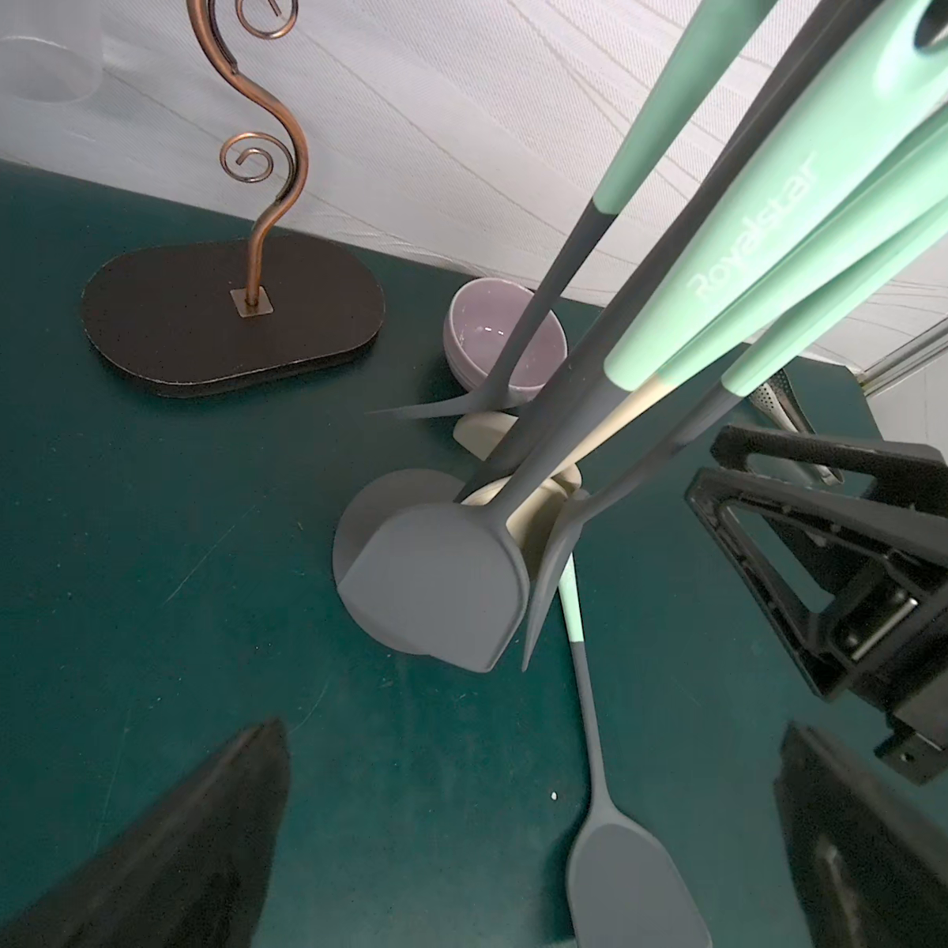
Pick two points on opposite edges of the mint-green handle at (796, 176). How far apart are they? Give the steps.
Physical span ≈ 1.9 cm
Opposite edges: (762, 145), (831, 209)
Span in pixels = sqrt((831 - 762)^2 + (209 - 145)^2) = 94 px
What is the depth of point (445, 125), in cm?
44.2
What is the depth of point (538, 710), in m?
0.405
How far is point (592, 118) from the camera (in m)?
0.456
